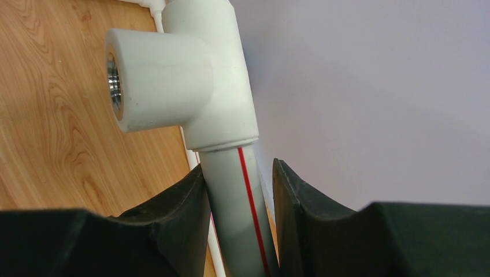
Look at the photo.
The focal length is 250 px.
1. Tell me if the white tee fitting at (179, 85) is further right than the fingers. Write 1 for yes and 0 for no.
0
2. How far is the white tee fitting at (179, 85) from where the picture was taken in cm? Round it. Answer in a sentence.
I'd say 9 centimetres.
